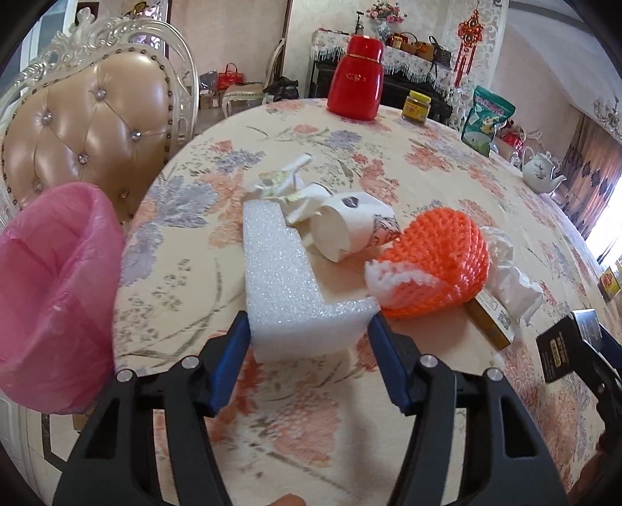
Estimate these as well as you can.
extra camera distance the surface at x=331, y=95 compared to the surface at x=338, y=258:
33.0 cm.
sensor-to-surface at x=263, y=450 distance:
9.8 cm.
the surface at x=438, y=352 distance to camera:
15.1 cm.
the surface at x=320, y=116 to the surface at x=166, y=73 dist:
36.6 cm.
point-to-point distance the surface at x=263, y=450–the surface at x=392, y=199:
28.9 cm.
